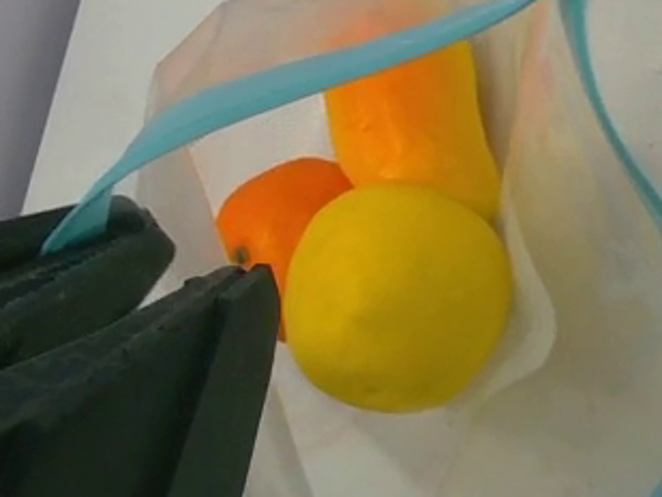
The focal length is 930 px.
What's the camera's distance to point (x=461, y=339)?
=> 12.1 inches
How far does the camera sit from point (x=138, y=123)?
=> 22.0 inches
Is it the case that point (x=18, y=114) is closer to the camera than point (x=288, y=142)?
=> no
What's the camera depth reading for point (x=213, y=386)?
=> 5.1 inches
